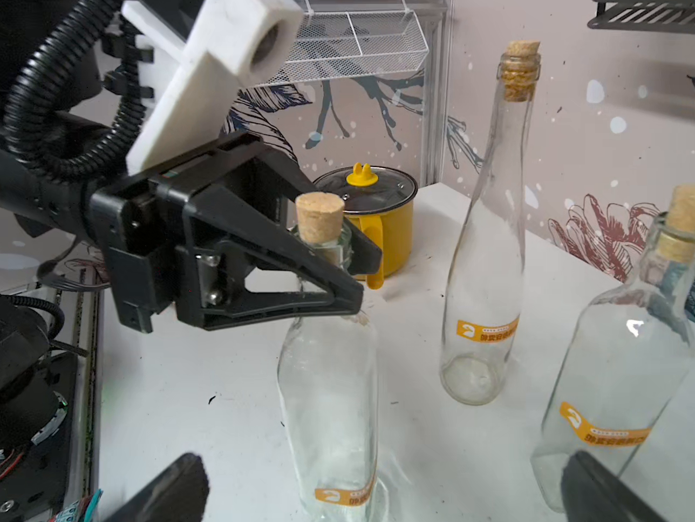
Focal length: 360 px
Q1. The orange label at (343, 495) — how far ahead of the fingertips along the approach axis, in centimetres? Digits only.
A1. 9.5

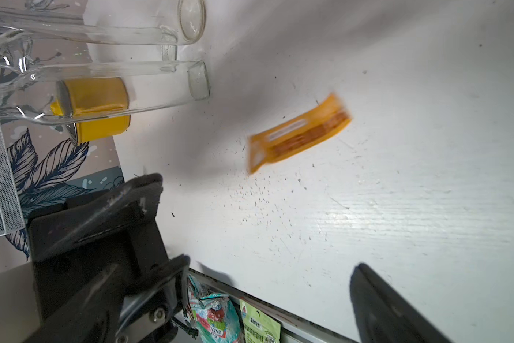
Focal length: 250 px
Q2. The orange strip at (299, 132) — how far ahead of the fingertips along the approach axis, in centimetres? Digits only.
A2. 16.7

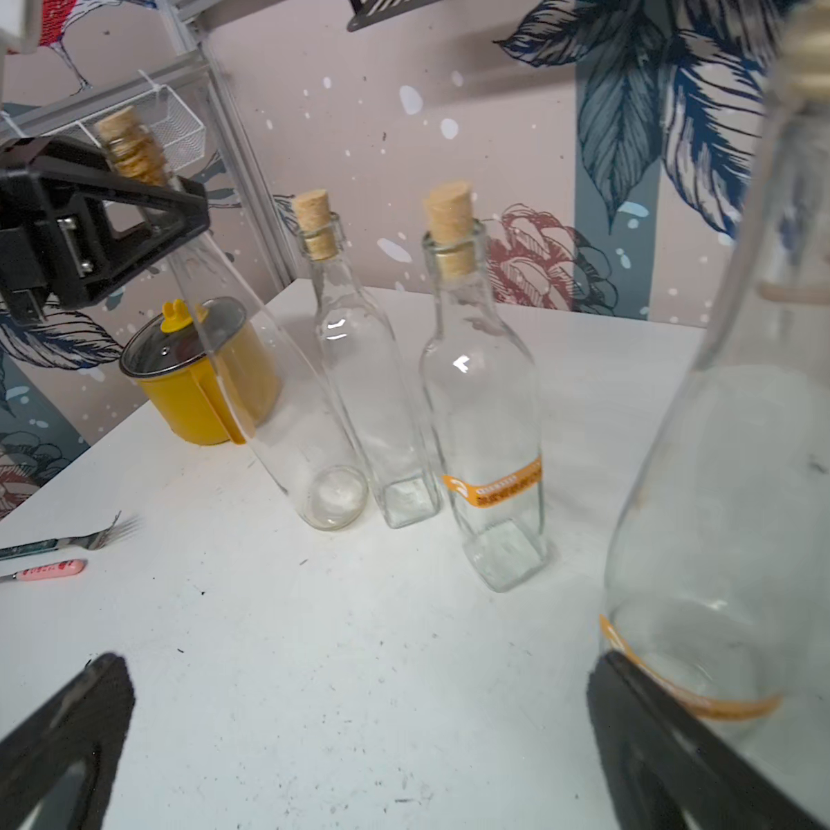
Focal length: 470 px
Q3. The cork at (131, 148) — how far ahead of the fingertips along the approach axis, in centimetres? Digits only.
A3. 20.5

